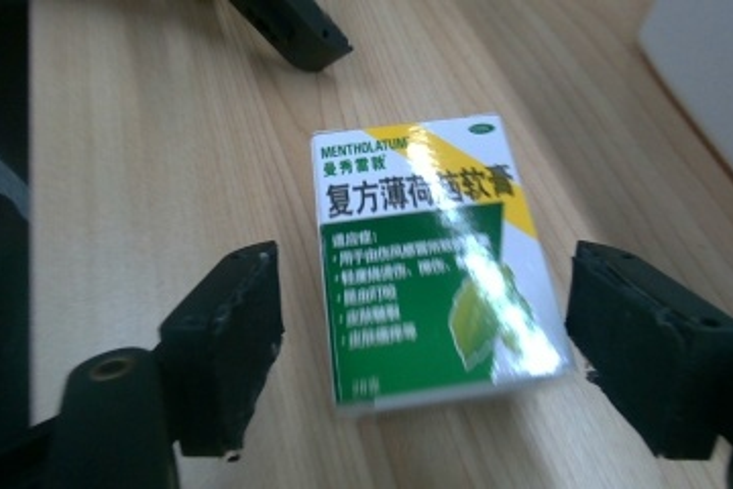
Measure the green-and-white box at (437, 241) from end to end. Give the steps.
Physical size ~ 6.0 cm
Opposite edges: (425, 124), (455, 397)
Size in the image = sqrt((455 - 425)**2 + (397 - 124)**2) = 275 px
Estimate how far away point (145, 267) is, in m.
0.14
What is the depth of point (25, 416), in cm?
16.7
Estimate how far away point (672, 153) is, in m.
0.16
